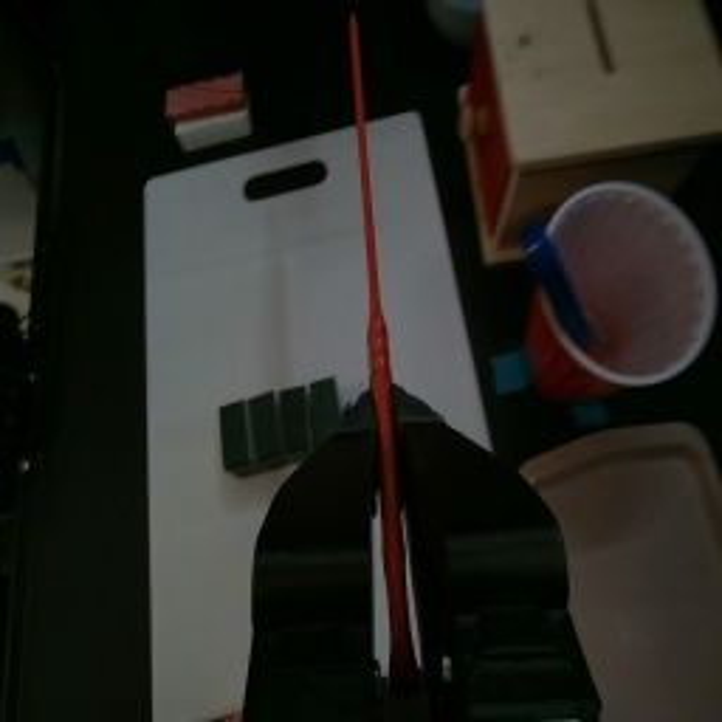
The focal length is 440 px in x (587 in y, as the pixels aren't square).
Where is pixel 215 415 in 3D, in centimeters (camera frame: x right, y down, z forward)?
(-12.2, 3.3, 36.2)

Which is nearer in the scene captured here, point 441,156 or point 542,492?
point 542,492

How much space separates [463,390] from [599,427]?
105 millimetres

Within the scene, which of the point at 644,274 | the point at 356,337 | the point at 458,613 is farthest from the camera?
the point at 356,337

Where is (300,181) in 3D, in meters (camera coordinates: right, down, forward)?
(-0.060, -0.127, 0.415)

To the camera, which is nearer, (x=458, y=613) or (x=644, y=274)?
(x=458, y=613)

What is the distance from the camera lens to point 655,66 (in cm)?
29.7

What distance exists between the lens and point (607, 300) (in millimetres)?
326

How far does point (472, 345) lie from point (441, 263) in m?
0.06

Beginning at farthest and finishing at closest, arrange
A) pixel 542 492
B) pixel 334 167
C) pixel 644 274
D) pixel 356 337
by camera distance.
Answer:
pixel 334 167 → pixel 356 337 → pixel 542 492 → pixel 644 274

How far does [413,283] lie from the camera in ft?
1.25

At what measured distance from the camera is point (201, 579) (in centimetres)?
33.0

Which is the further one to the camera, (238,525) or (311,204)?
(311,204)

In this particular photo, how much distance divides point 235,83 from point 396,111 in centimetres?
15.4

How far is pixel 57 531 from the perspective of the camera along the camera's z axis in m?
0.35

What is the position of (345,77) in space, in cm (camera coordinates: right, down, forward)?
(-1.9, -21.5, 44.3)

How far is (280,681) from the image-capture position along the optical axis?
2.60 inches

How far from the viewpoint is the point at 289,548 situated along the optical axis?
72mm

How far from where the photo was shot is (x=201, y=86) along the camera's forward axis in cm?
41.7

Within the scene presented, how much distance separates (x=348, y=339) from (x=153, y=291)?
0.595ft

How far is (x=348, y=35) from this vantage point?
1.501 feet

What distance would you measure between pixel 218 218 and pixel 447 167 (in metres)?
0.22

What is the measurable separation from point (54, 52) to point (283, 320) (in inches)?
14.43
